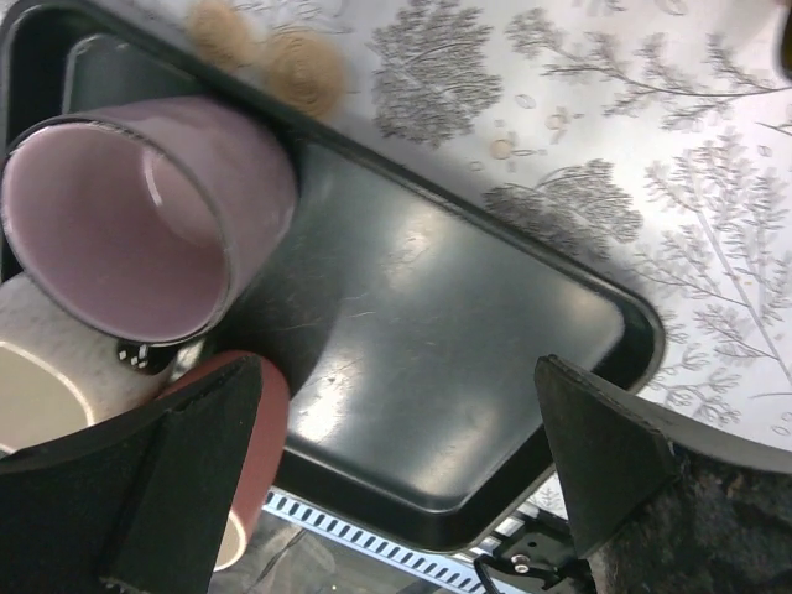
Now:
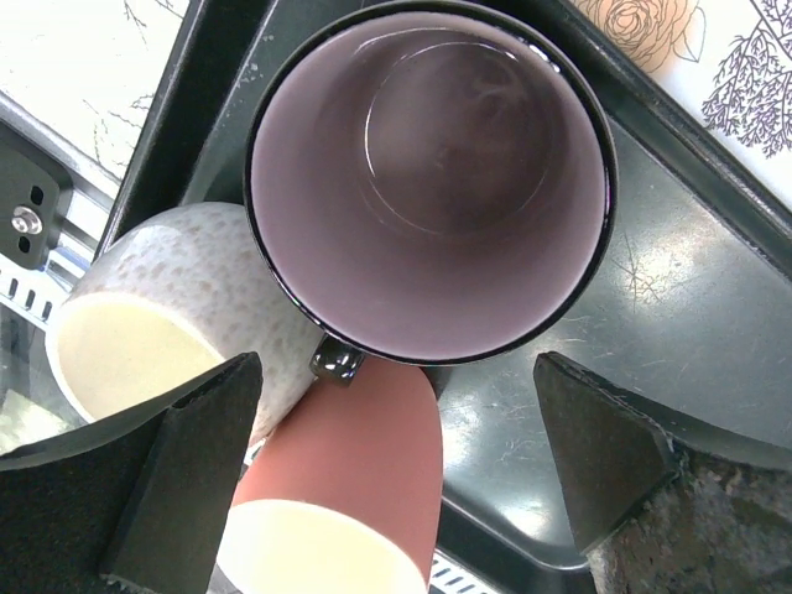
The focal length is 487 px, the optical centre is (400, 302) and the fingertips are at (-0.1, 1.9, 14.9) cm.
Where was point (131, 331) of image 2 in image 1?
out of view
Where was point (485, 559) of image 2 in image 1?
[364, 510]
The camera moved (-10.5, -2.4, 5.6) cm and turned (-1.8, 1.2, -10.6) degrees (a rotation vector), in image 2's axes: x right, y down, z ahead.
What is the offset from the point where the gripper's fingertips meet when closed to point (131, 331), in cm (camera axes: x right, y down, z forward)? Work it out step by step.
Same point in image 1: out of view, so can't triangulate
Estimated depth ≈ 15.7 cm
Right of the camera = (x − centre x) × depth ÷ focal length = (131 − 400) × 15.7 ÷ 487 = -8.7 cm
Down from the camera = (y − centre y) × depth ÷ focal length = (331 − 302) × 15.7 ÷ 487 = 0.9 cm
From the fingertips = (right, down, depth) − fingertips = (-8.7, 0.9, 15.7) − (-0.1, 1.9, 14.9) = (-8.6, -1.0, 0.8) cm
Would the fingertips close on that exact spot? no
